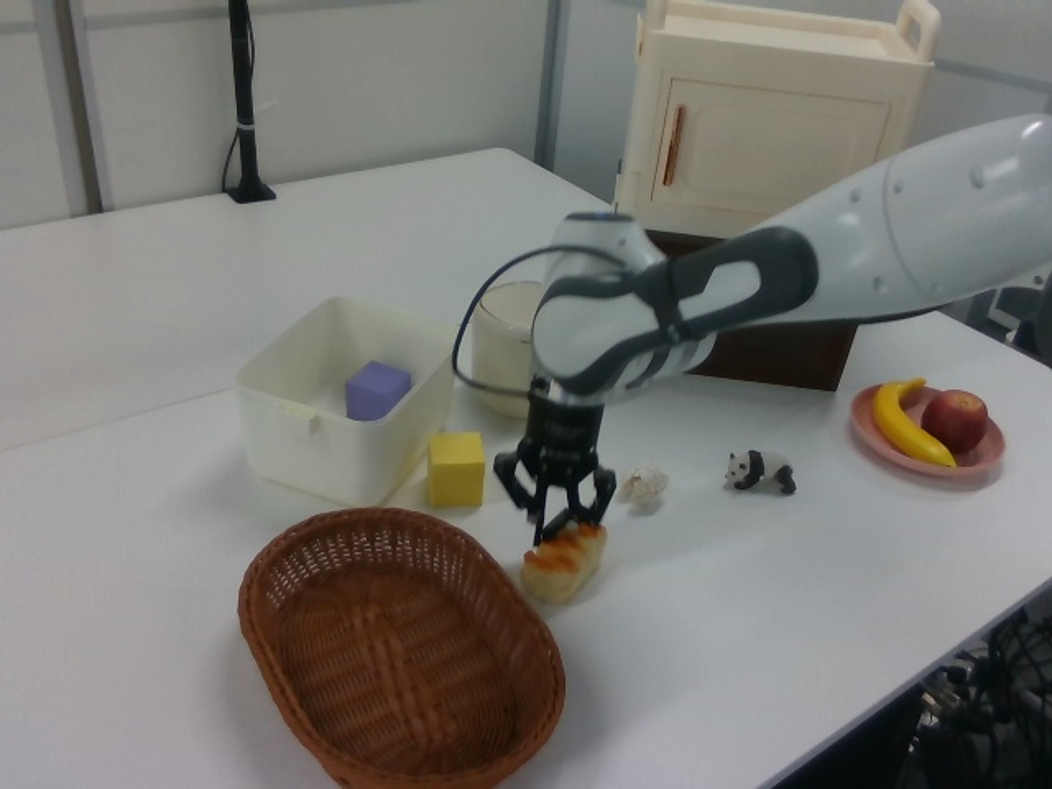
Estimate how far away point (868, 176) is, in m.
0.69
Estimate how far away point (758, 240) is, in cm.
69.9
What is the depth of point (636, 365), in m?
0.81
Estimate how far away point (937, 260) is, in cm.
65.1
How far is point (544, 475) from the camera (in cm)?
100.8
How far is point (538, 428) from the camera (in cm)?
97.9
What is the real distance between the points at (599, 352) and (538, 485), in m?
0.26
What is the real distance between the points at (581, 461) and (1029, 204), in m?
0.51
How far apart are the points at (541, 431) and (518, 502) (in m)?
0.09
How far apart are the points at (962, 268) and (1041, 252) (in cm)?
4.6
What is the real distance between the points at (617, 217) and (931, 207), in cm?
32.0
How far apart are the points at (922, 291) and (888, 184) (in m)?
0.07
